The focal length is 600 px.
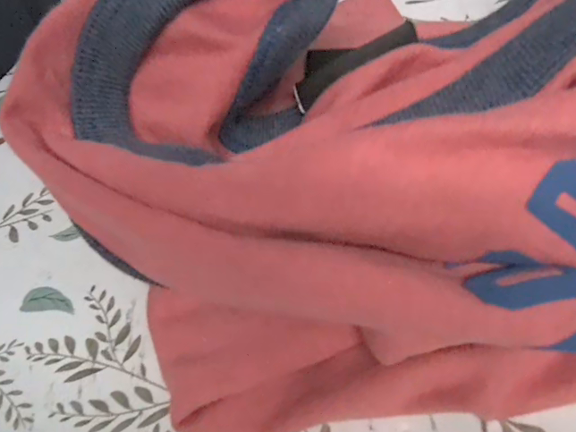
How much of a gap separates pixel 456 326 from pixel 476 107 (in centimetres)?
4.8

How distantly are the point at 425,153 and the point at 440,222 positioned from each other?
0.047 feet

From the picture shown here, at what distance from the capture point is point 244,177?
5.37 inches

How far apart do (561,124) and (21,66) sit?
0.134 metres

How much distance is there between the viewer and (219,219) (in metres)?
0.139

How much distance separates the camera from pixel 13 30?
1.346 ft

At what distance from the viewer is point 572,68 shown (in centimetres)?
13.4

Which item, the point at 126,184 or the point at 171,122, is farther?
the point at 171,122

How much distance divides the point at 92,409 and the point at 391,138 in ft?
0.393

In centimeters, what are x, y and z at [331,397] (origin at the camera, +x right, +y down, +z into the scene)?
(1.2, 4.7, 16.2)

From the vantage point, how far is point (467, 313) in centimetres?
12.3

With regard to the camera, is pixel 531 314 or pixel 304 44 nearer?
pixel 531 314

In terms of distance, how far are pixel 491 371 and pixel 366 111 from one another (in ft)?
0.237

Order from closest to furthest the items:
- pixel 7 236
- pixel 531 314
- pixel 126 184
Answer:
pixel 531 314
pixel 126 184
pixel 7 236

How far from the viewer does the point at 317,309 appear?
0.134m

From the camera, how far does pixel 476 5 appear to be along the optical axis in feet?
0.986

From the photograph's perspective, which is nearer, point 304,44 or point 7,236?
point 304,44

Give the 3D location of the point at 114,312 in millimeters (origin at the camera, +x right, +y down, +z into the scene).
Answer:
(-59, 32, 210)

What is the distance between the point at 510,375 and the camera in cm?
15.6

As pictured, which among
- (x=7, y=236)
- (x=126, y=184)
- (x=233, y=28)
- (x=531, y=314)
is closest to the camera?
(x=531, y=314)

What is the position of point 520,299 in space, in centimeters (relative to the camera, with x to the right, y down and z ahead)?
(4.9, 1.7, 12.3)

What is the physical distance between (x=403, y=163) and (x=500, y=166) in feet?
0.069

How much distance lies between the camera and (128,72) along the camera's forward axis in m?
0.168
